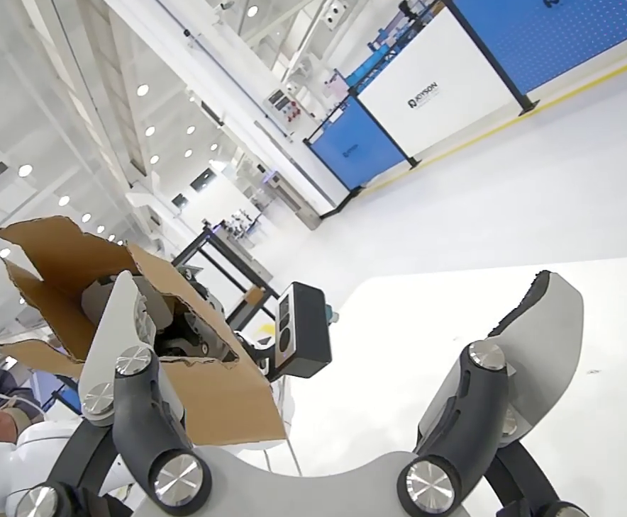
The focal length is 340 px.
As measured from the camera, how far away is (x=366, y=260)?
297.9 cm

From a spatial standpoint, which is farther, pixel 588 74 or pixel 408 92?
pixel 408 92

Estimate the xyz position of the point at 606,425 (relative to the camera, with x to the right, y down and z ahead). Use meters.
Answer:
(0.240, 0.138, 0.267)

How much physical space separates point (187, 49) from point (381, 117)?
2.21 metres

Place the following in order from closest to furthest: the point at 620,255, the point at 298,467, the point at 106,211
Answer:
the point at 298,467
the point at 620,255
the point at 106,211

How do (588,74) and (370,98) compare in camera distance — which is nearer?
(588,74)

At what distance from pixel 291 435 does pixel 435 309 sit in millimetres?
338

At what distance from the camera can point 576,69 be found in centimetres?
242.8

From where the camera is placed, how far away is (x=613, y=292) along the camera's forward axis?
345mm

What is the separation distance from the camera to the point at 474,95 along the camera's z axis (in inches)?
116.47

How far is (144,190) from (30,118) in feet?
6.61

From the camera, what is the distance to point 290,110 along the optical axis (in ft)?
13.94

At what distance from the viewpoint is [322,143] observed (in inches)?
180.77

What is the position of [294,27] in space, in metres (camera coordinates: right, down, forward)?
(-0.404, -4.118, 6.042)

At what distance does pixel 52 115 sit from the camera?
486.5 cm

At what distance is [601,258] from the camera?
121.5cm

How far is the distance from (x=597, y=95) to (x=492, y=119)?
3.652 feet
